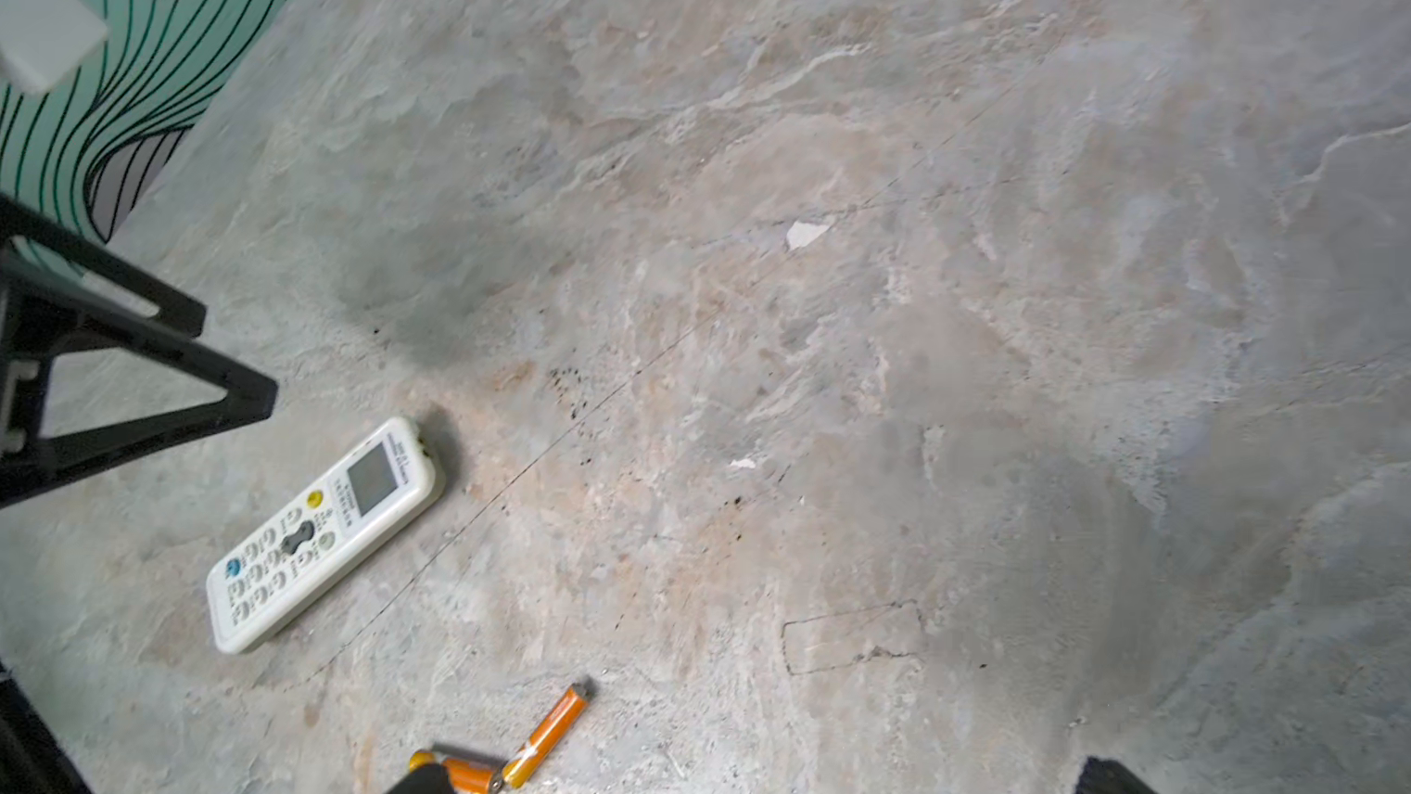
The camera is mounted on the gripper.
- The slim pale plastic remote control, length end to end?
(A) 13.8cm (B) 9.1cm
- A
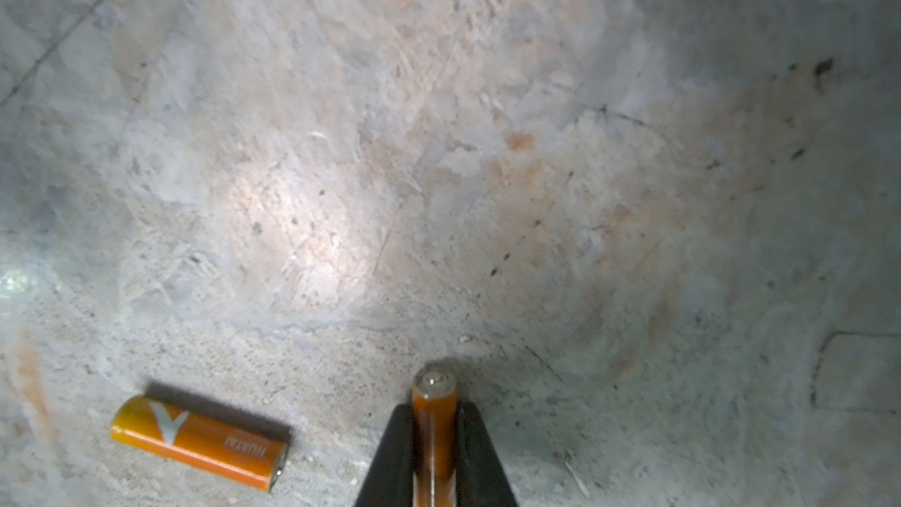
- The orange battery at [158, 427], length end to end?
(A) 2.2cm (B) 8.6cm (C) 4.4cm (D) 17.0cm
- C
